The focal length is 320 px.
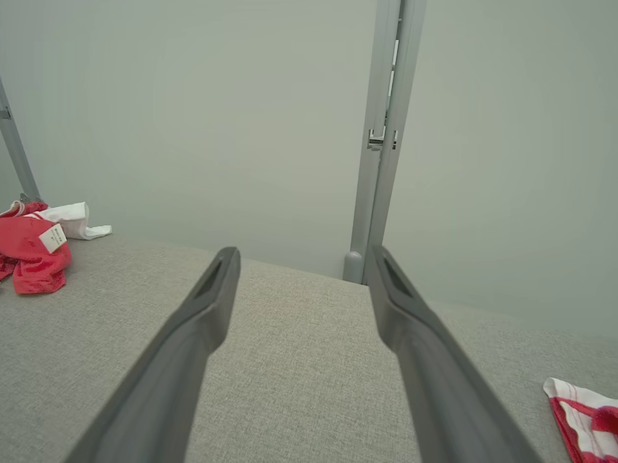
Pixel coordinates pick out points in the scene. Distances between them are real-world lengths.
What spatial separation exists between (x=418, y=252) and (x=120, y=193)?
0.733 metres

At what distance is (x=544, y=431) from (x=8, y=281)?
1.789ft

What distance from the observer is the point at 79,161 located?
0.767 meters

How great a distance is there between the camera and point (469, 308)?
1.253 feet

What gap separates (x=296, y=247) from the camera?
2.348ft

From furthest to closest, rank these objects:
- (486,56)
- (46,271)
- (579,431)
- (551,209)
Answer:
1. (551,209)
2. (486,56)
3. (46,271)
4. (579,431)

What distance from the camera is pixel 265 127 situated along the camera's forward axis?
61.3cm

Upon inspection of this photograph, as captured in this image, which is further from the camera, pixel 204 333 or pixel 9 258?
pixel 9 258

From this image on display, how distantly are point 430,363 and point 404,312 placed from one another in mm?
15

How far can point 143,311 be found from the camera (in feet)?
1.024

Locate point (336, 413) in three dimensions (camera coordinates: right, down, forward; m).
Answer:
(0.020, 0.134, 0.233)

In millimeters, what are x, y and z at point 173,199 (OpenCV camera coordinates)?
(-326, -78, 743)

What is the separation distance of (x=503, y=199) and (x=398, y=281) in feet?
1.940

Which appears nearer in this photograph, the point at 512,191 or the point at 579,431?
the point at 579,431

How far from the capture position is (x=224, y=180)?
68.7cm

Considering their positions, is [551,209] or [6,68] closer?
[551,209]

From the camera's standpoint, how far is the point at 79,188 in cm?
80.9

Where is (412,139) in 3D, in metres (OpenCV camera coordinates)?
(0.186, -0.164, 0.574)

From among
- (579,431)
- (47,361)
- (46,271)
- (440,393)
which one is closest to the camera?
(440,393)

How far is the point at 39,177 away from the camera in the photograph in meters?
0.832

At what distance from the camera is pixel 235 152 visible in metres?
0.651

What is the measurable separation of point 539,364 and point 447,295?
0.403m

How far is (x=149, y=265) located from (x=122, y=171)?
1.555ft
